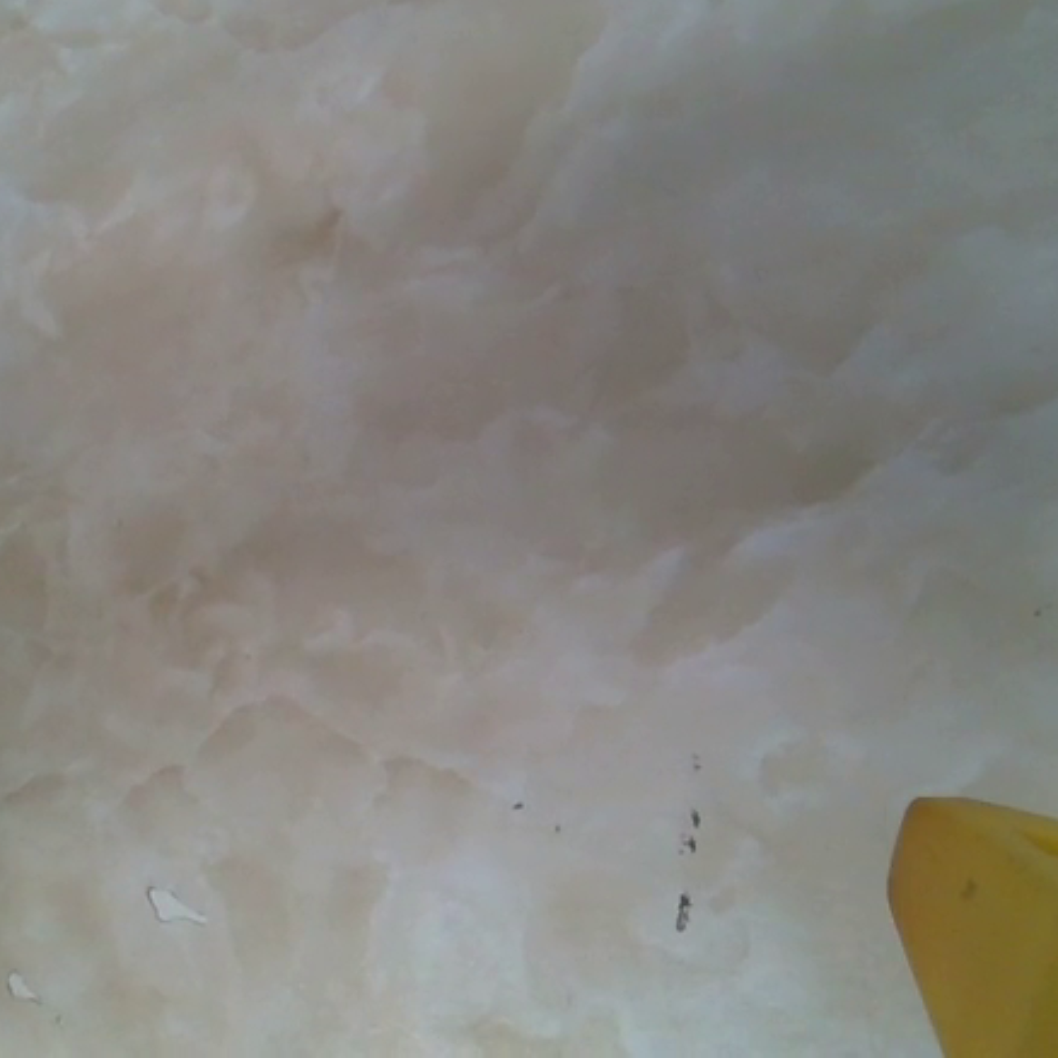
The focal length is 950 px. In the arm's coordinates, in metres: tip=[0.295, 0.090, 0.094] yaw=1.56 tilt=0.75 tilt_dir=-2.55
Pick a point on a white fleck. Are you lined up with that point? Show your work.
White fleck: pixel (170, 911)
Where the gripper would land if lowered straight down: (649, 750)
Error right in the image ≈ -0.108 m
Error up in the image ≈ -0.041 m
Image right, in the arm's axes = (cos(yaw), sin(yaw)) = (cos(1.56), sin(1.56)) = (0.011, 1.000)
Image up, in the arm's axes = (-sin(yaw), cos(yaw)) = (-1.000, 0.011)
Move = error right × image right + error up × image up = -0.108 × (0.011, 1.000) + (-0.041) × (-1.000, 0.011) = (0.040, -0.108) m
Target = tip + move = (0.295, 0.090) + (0.040, -0.108) = (0.335, -0.018) m
Distance to move = √(0.040² + (-0.108)²) = 0.115 m
Lined up (within 0.02 m)? 0.115 ≥ 0.02, so no
